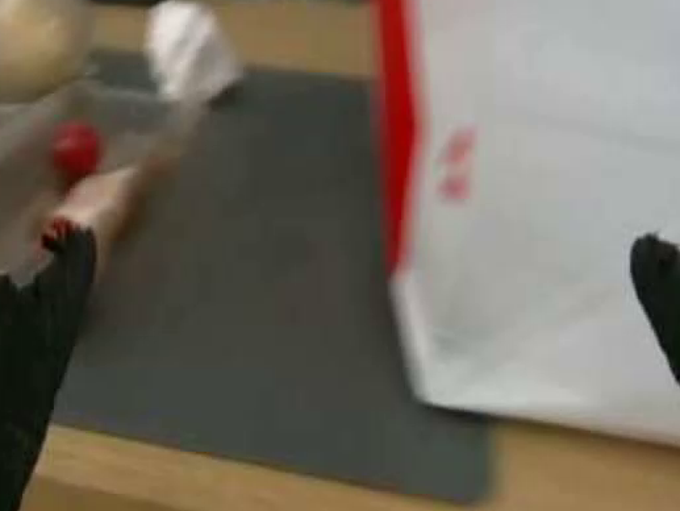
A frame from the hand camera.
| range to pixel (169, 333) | 11 in |
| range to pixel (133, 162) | 15 in |
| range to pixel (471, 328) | 10 in |
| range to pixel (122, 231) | 14 in |
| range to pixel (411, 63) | 10 in |
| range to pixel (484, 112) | 9 in |
